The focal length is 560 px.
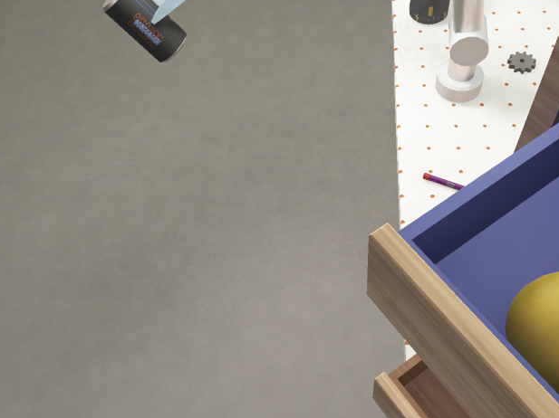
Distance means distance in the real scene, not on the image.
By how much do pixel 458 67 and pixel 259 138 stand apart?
3.483 ft

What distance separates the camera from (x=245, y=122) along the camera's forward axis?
6.313 feet

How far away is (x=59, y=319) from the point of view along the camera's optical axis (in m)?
1.60

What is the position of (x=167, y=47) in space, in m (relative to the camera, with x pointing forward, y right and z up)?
(0.912, -0.180, 0.260)

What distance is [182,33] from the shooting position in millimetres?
925

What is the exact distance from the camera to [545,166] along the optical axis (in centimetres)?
32.7

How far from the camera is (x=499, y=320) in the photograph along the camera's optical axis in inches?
12.26

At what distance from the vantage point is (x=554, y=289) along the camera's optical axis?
0.863 feet

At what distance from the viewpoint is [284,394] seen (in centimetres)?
140.8

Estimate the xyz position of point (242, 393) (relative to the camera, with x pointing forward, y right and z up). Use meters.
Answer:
(1.423, -0.095, -0.473)

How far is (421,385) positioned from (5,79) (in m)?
2.11

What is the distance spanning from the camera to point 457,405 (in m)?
0.55

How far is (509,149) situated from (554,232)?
563 mm
